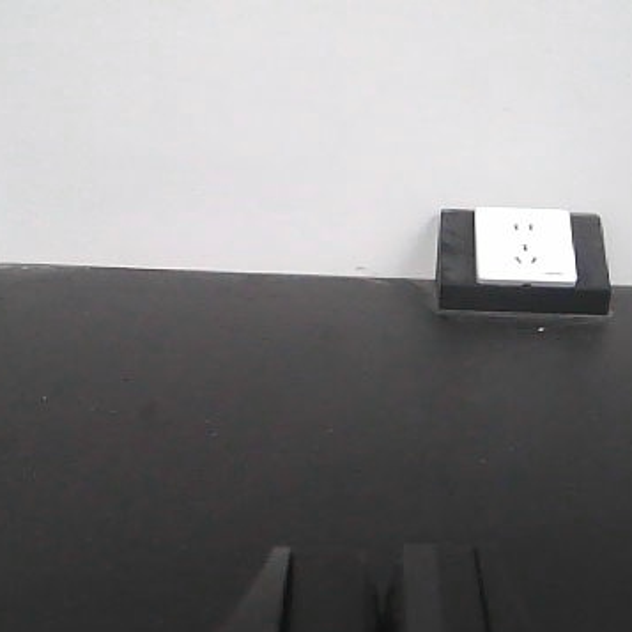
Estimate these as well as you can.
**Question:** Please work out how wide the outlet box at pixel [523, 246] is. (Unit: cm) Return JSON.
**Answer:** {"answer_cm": 8.4}

